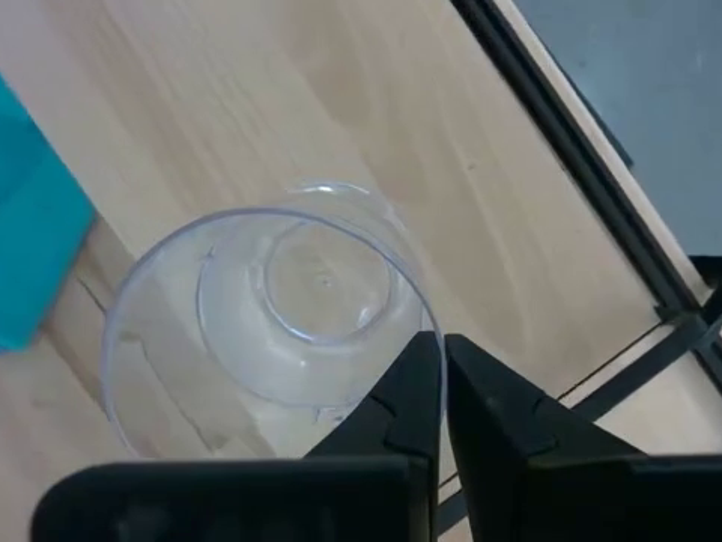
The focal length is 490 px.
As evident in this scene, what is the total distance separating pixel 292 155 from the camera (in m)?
0.241

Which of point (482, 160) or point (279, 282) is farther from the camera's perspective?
point (482, 160)

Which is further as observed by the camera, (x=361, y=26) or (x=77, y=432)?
(x=77, y=432)

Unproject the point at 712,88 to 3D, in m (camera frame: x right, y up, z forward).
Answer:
(0.875, 0.456, 1.139)

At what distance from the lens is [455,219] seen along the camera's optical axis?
0.240 metres

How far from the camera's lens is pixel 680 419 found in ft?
1.228

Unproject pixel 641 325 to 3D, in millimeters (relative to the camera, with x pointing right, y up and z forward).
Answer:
(144, -28, 240)

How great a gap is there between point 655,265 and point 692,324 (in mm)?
185

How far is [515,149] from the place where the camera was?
241 mm

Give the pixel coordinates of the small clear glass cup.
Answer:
[269, 331]

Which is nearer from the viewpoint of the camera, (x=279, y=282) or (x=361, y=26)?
(x=279, y=282)

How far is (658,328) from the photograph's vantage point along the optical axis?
239mm

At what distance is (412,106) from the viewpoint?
241 millimetres

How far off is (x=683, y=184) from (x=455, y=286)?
3.926 feet

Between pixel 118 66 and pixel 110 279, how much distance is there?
0.196 metres

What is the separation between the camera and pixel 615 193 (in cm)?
36.9

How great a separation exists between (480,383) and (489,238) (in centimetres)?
17.0

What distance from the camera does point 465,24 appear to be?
0.792 feet
